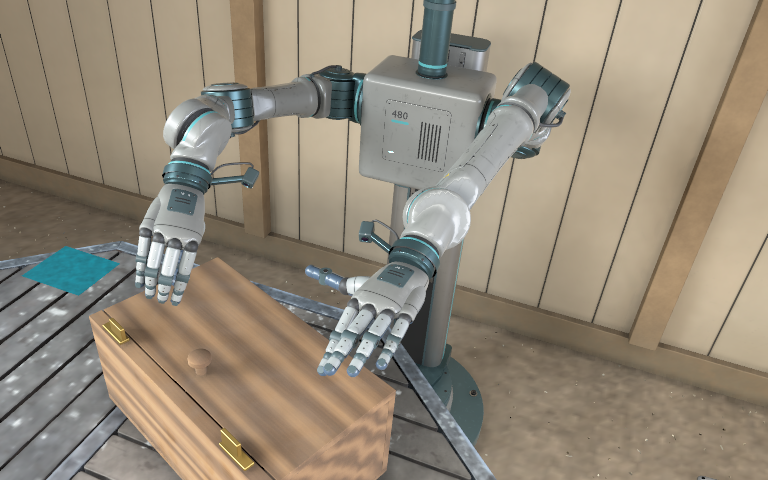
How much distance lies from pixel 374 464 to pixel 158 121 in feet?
6.502

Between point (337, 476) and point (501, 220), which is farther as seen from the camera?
point (501, 220)

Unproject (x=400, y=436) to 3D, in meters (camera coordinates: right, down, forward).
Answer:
(0.026, 0.306, 0.977)

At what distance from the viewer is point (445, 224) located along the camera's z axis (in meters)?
0.790

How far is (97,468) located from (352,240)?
1595 millimetres

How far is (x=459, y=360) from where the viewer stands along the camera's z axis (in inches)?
86.46

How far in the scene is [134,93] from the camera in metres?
2.448

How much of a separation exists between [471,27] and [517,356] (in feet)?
3.705

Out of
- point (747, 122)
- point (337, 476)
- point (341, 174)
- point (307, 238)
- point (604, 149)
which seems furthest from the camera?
point (307, 238)

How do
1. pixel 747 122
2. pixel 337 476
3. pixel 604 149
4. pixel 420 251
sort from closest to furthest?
pixel 420 251
pixel 337 476
pixel 747 122
pixel 604 149

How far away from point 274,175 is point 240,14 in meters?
0.610

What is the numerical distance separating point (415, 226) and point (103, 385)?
1.980ft

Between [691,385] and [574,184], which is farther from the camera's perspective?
[691,385]

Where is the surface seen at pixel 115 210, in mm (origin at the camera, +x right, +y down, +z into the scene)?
(-1194, -131, 2793)

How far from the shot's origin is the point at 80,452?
91.4 centimetres

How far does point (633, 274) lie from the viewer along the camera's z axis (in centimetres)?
207.3

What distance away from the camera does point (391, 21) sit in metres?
1.932

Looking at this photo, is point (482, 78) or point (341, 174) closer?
point (482, 78)

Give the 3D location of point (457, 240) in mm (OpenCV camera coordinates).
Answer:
(94, 1, 805)

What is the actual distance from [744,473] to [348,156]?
5.281 feet

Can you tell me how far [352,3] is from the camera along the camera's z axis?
1948 mm

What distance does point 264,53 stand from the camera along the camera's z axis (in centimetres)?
214.5

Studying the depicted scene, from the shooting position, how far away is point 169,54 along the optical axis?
7.528 ft
